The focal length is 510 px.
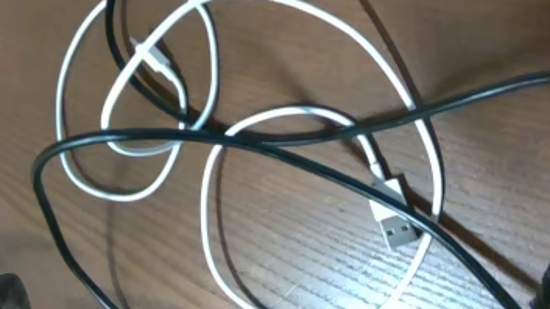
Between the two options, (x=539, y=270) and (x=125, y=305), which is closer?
(x=539, y=270)

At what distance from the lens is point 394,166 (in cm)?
20.4

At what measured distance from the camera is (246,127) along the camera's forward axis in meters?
0.237

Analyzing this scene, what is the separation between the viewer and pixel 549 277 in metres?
0.094

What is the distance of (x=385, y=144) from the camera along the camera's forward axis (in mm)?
207

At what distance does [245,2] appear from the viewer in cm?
23.9

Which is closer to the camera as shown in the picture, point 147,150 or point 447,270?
point 447,270

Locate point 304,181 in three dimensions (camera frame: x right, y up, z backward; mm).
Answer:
(13, -12, -224)

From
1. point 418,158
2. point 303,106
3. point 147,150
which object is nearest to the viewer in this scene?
point 418,158

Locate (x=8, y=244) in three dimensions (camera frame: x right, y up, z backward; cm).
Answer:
(-17.2, -5.8, -32.6)

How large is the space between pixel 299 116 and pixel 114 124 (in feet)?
0.374

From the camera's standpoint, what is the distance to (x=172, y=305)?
0.853 feet

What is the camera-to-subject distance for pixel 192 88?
0.832 feet

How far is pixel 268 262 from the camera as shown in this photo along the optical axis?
233mm

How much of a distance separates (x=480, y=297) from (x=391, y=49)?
0.332 feet

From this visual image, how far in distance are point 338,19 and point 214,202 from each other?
0.104m

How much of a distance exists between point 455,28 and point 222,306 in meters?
0.162

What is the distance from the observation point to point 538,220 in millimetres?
180

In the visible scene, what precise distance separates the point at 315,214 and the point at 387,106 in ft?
0.182

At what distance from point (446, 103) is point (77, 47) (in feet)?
0.701

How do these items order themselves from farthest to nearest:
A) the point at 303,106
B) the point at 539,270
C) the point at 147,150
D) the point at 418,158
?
the point at 147,150
the point at 303,106
the point at 418,158
the point at 539,270

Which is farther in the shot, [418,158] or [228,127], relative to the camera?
[228,127]

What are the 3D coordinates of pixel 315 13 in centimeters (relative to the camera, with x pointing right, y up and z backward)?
(1.8, 6.2, -22.1)
